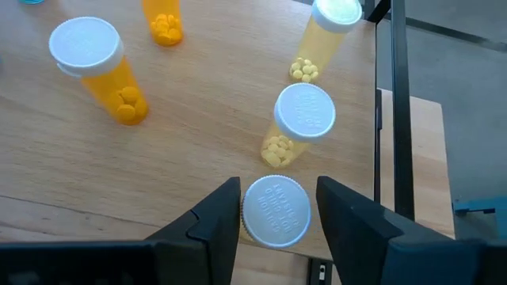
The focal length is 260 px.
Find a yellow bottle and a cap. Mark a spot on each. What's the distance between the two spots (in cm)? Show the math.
Yellow bottle: at (85, 40), depth ~ 10.6 cm
Cap: at (305, 113), depth ~ 11.0 cm
Offset in the image plane ~ 9.7 cm
Depth offset = 11.0 - 10.6 = 0.4 cm
Distance = sqrt(offset in the image plane**2 + depth offset**2) = sqrt(9.7**2 + 0.4**2) = 9.7 cm
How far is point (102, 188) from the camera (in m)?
0.144
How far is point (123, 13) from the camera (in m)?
0.187
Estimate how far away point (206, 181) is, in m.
0.154
